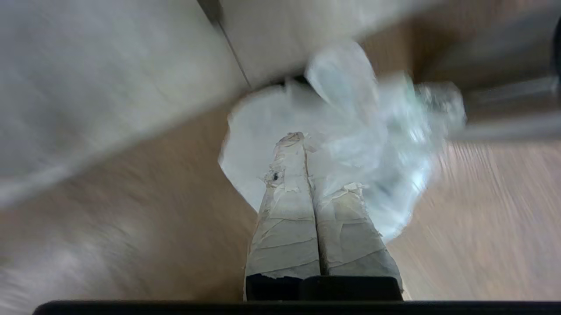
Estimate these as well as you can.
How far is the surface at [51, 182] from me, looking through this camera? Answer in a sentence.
The surface at [51, 182] has a depth from the camera of 62.6 cm.
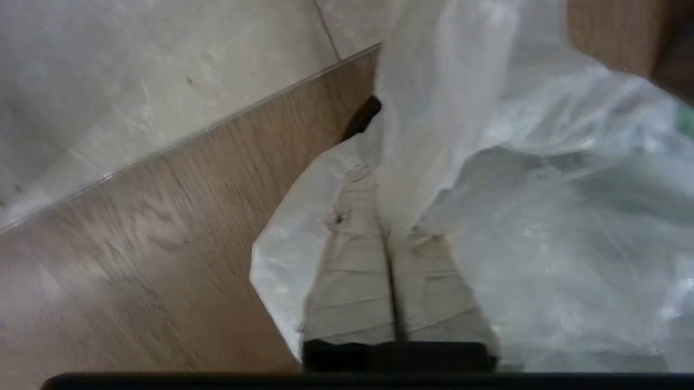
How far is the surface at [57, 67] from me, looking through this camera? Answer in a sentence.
The surface at [57, 67] has a depth from the camera of 45.0 cm.
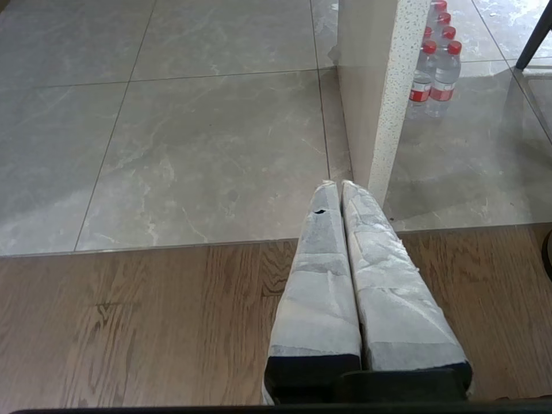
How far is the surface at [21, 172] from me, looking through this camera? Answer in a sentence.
The surface at [21, 172] has a depth from the camera of 106.5 cm.
